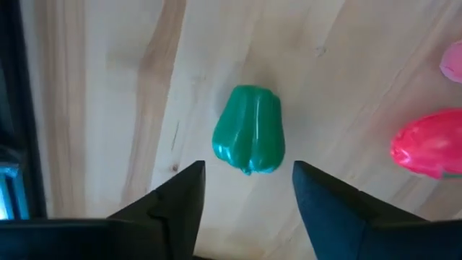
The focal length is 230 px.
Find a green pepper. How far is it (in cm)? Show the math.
Position in the image: (248, 130)
Edge pixels: (237, 167), (272, 93)
Span in pixels = √((272 − 237)² + (167 − 93)²) = 82 px
Real span ≈ 5.0 cm
Distance from the camera = focal length × real span / span in pixels = 230 × 5.0 / 82 = 14.0 cm
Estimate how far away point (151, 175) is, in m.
0.19
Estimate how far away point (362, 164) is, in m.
0.19
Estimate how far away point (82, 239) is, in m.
0.04
